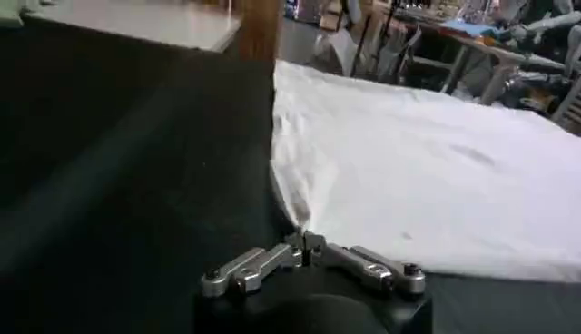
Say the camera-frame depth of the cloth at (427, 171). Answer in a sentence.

I'd estimate 0.36 m.

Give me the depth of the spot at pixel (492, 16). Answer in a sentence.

I'd say 2.62 m.

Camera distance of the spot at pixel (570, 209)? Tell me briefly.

Close to 0.35 m.

